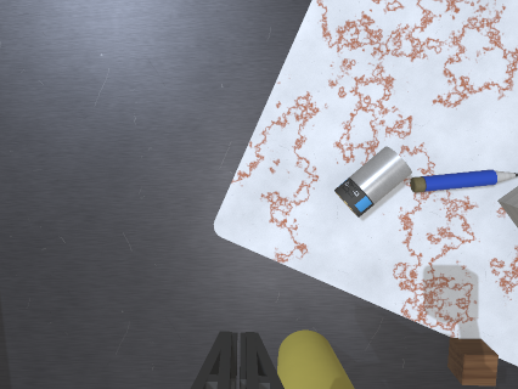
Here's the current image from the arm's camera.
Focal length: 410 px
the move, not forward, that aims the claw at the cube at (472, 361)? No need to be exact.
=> Right 21 cm, then down 14 cm
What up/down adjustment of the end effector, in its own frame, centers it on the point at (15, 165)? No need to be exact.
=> Up 3 cm
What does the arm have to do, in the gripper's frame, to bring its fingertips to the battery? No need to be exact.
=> Right 12 cm, then up 3 cm, then forward 23 cm
